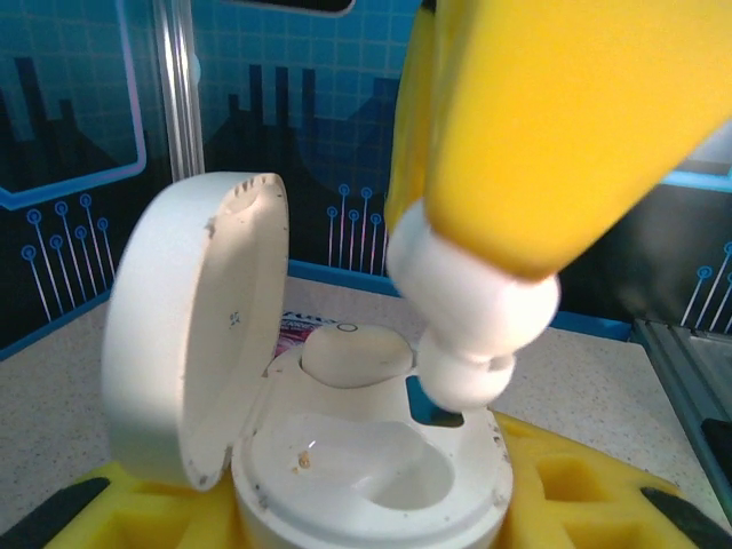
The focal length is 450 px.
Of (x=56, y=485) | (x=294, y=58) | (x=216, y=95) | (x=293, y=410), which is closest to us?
(x=293, y=410)

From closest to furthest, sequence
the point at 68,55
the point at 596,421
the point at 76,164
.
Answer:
the point at 596,421 → the point at 68,55 → the point at 76,164

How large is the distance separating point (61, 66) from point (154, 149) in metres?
0.178

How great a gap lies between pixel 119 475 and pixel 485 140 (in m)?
0.065

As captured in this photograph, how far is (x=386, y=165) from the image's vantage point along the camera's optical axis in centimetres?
66.3

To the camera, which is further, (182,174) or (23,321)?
(182,174)

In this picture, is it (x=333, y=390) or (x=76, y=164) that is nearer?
(x=333, y=390)

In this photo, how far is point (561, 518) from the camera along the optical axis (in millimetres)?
55

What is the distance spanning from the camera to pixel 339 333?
85 millimetres

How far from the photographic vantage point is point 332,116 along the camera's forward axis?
65.6 centimetres

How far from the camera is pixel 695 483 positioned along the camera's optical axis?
38.7 cm

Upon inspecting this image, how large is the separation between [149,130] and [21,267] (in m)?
0.269

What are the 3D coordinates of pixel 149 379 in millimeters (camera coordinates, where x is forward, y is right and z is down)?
(43, -21, 10)

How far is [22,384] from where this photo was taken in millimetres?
445

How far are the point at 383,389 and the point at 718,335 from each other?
2.391ft

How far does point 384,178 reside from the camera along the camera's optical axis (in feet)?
2.204

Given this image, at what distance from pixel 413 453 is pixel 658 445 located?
47.8cm

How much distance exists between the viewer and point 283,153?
0.703m

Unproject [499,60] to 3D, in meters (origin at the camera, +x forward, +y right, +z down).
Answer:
(0.040, 0.012, -0.019)

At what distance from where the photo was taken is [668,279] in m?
0.610

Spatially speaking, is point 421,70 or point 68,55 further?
point 68,55

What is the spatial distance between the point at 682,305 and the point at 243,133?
0.700 m

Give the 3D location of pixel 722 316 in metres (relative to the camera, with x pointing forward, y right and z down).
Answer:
(0.608, 0.492, 0.059)
